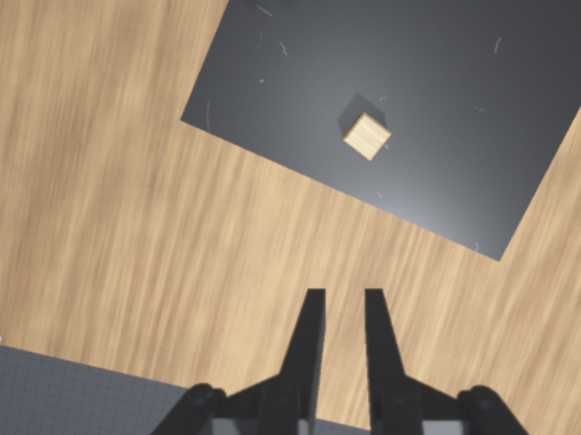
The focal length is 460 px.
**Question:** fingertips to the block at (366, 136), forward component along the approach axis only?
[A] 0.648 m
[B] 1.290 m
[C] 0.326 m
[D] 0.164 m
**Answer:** D

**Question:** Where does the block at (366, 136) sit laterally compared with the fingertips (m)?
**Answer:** right 0.011 m

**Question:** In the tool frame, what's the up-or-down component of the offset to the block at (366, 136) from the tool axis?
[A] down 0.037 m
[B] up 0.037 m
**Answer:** B

